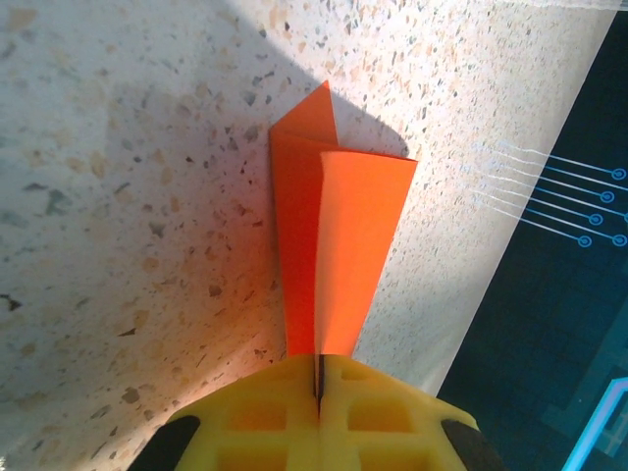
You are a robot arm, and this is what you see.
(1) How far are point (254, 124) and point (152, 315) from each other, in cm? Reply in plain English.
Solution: The real-world distance between point (254, 124) and point (152, 315) is approximately 4.2 centimeters.
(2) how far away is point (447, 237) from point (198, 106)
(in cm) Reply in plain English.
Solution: The segment joining point (198, 106) and point (447, 237) has a length of 20.7 centimeters.
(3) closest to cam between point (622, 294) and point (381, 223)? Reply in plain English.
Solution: Between point (622, 294) and point (381, 223), the one more in the foreground is point (381, 223).
